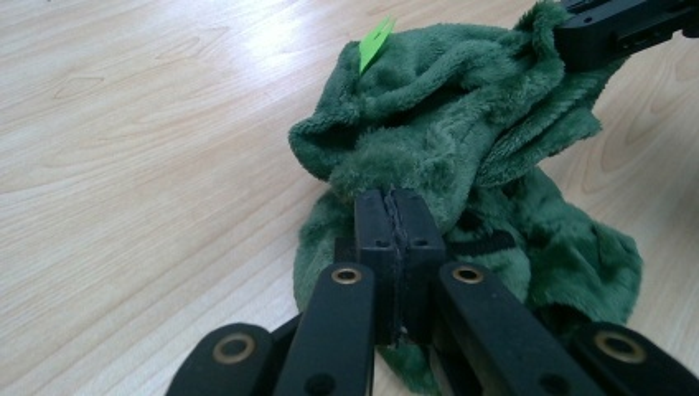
Between the point at (274, 28) and the green fleece garment located at (462, 155), the greater distance from the camera belongs to the point at (274, 28).
Of the point at (399, 360) and the point at (523, 329), the more distant from the viewpoint is the point at (399, 360).
In the real scene, the point at (210, 268) and the green fleece garment located at (462, 155) are separated by 136 millimetres, point to point.
